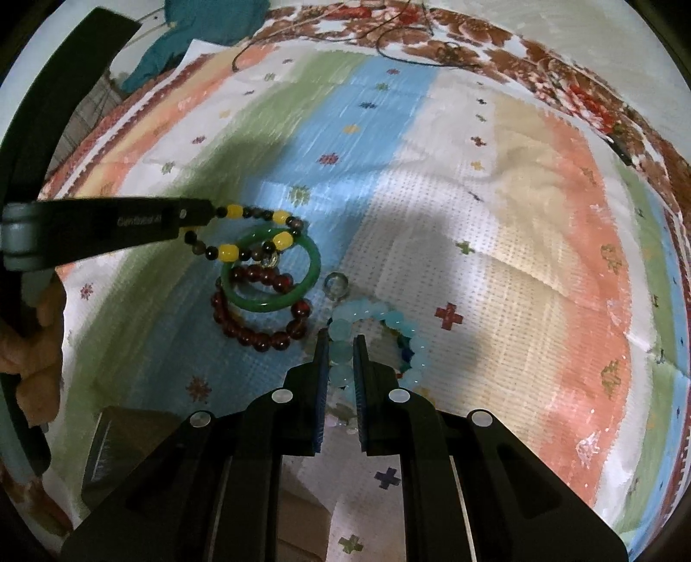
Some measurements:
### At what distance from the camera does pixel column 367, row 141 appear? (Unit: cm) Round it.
25 cm

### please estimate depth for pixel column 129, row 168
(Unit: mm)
261 mm

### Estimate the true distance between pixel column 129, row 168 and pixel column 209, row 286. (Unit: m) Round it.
0.27 m

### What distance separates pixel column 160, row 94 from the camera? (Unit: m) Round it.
0.37 m

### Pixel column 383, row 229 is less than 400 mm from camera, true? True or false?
true

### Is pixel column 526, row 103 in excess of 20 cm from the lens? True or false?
true

